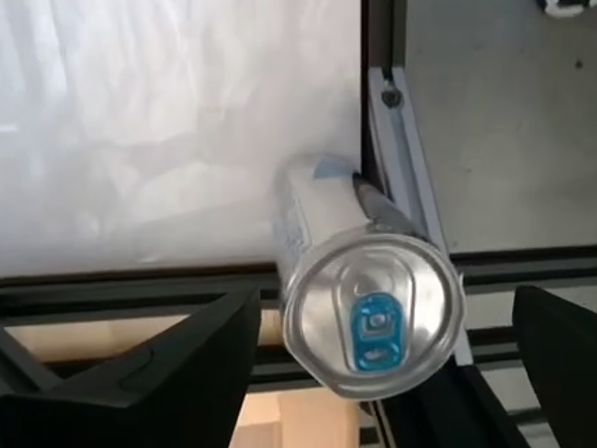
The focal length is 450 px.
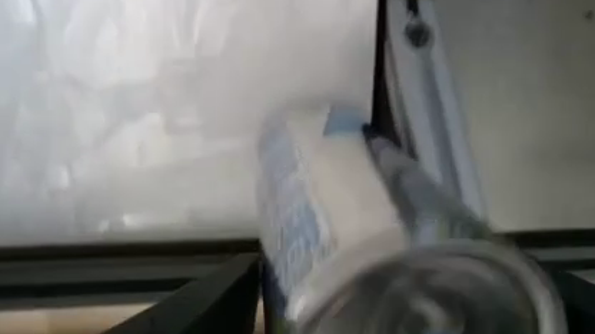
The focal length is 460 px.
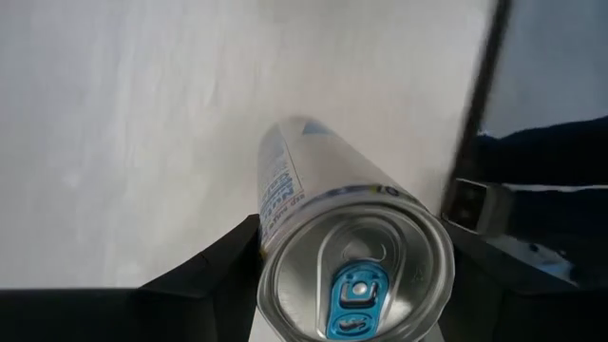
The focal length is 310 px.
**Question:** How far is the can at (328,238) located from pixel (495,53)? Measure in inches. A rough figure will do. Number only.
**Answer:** 12

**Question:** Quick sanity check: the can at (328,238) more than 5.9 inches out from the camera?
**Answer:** No.

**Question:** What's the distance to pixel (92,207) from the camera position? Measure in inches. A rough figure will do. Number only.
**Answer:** 10

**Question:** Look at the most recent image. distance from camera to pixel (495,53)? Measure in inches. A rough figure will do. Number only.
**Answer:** 12

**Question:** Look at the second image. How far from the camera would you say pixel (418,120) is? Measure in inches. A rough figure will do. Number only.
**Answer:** 6

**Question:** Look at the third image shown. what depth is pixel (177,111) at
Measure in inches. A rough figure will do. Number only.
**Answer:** 10

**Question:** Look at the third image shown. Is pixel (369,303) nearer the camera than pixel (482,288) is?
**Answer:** No.

